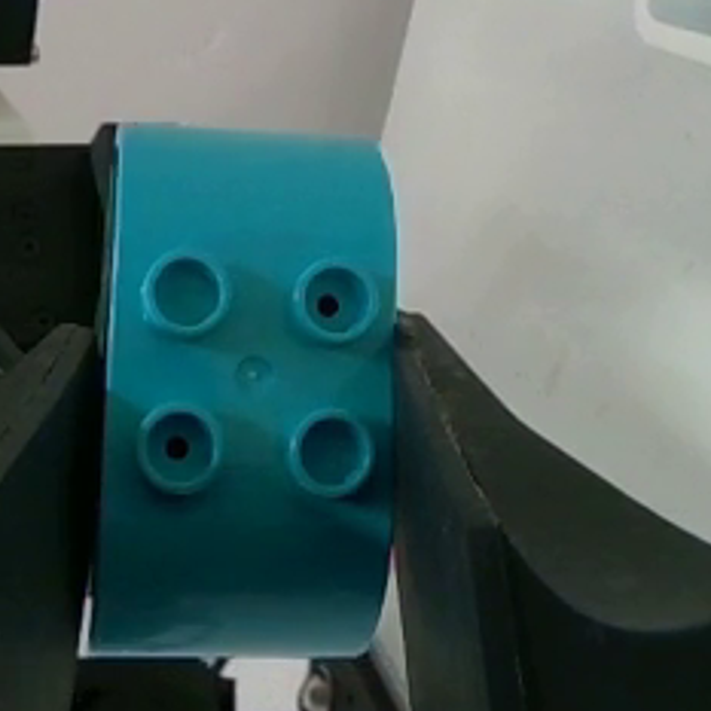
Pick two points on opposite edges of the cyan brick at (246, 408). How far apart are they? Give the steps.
Physical size ≈ 5.8 cm
Edges: (238, 654), (256, 132)
Size in pixels = √((256 - 238)² + (654 - 132)²) = 522 px
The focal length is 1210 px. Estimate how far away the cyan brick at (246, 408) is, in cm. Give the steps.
Depth = focal length × physical size / size in pixels = 1210 × 5.8 / 522 = 13.4 cm
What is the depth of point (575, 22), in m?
0.488
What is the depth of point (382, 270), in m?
0.133
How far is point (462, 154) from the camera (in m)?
0.582
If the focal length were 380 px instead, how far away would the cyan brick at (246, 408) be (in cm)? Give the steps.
Depth = focal length × physical size / size in pixels = 380 × 5.8 / 522 = 4.2 cm
